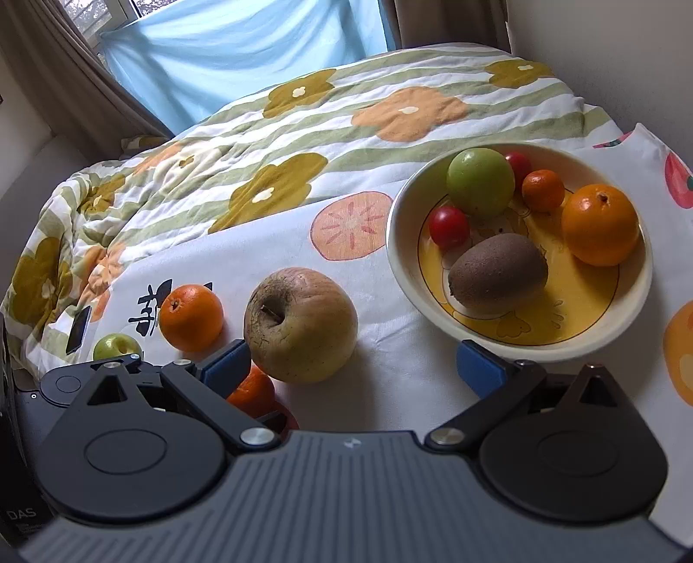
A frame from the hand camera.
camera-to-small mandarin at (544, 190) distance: 8.3 inches
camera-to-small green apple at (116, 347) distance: 9.0 inches
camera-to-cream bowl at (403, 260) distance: 8.4 inches
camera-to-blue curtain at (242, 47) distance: 46.0 inches
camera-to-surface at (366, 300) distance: 9.4 inches
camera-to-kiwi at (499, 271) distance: 6.9 inches
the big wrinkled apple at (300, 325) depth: 6.7 inches
